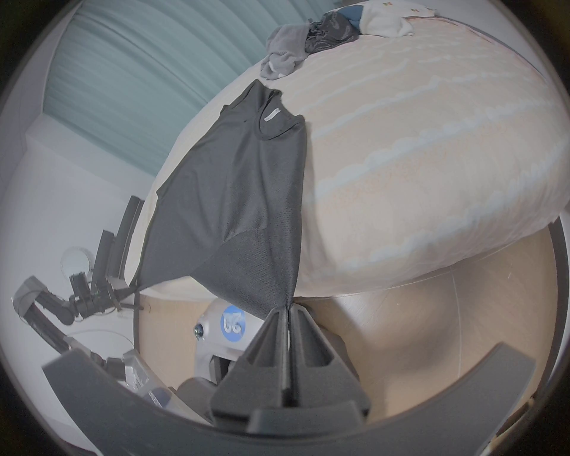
How far back from the lens is the spot at 375,223?
The spot at 375,223 lies at roughly 107 mm from the camera.
Compute the norm of the vector from the spot at 204,229 to the spot at 221,166.
Measured in 3D, the distance from the spot at 204,229 to the spot at 221,166 is 116 mm.
How far away from the viewer does the spot at 204,229 sit?
The spot at 204,229 sits 219 mm from the camera.
Length of the straight line joining the spot at 375,223 and the spot at 374,120?
In the real scene, the spot at 375,223 and the spot at 374,120 are separated by 113 mm, point to point.
please estimate depth for the spot at 221,166
In this image, the depth of the spot at 221,166 is roughly 248 mm.
closest to cam between the spot at 164,343 and the spot at 374,120?
Measured from the camera, the closer of the spot at 164,343 and the spot at 374,120 is the spot at 374,120.
